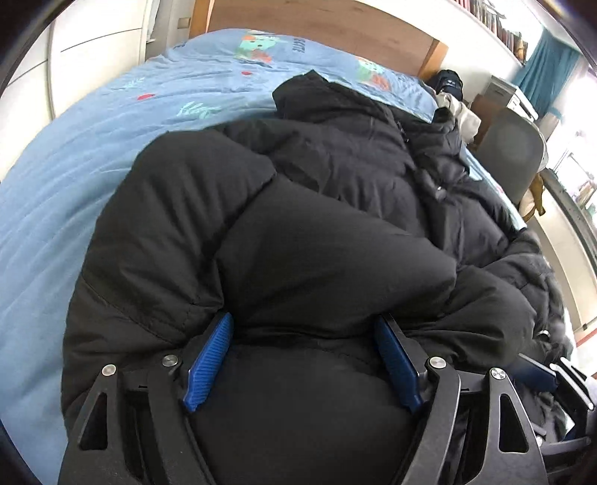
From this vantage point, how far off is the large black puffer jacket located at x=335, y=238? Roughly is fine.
About 11 centimeters from the camera.
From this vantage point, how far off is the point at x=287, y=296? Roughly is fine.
About 11 centimeters from the camera.
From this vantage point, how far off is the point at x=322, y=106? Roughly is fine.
About 23 centimeters from the camera.
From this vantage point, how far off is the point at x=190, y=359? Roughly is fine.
About 7 centimeters from the camera.
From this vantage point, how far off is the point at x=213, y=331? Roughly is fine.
About 9 centimeters from the camera.
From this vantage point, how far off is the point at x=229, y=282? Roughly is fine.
About 11 centimeters from the camera.
